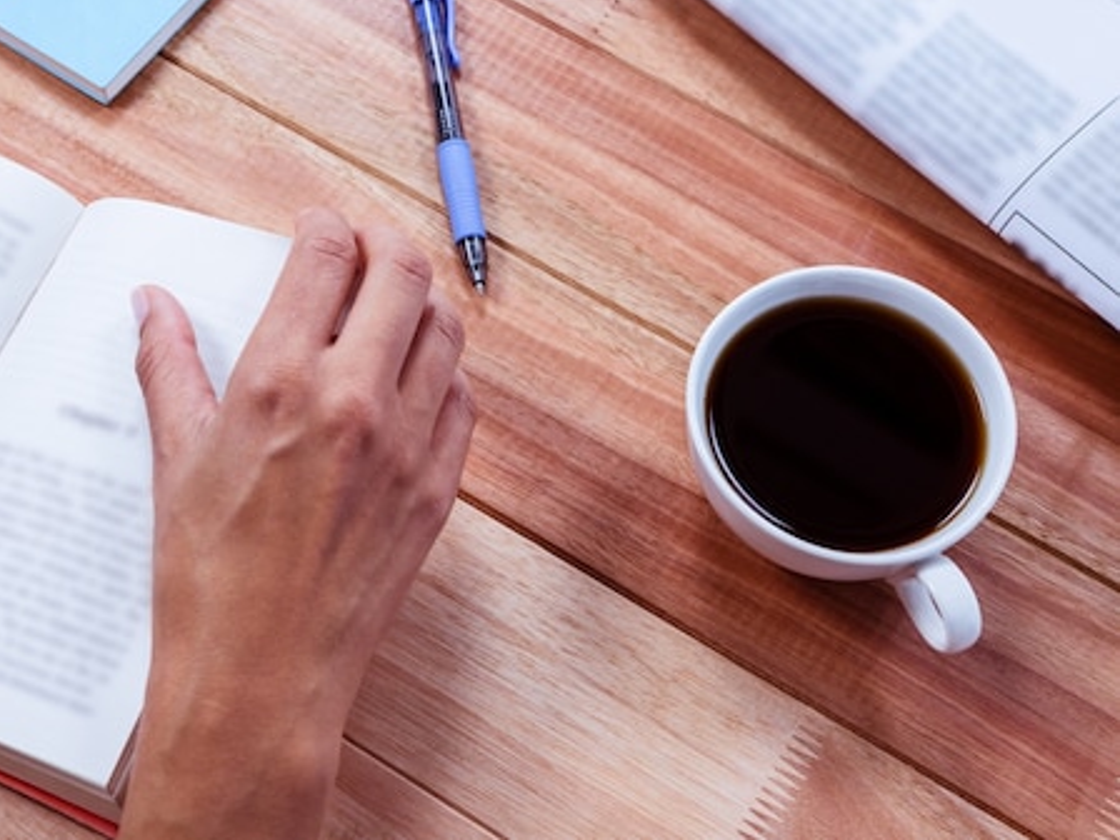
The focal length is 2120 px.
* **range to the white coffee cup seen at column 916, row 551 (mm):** 603
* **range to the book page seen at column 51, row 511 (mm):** 641
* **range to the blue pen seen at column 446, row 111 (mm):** 715
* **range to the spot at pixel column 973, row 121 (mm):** 696
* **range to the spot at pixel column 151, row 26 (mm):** 732
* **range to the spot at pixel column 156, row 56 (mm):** 739
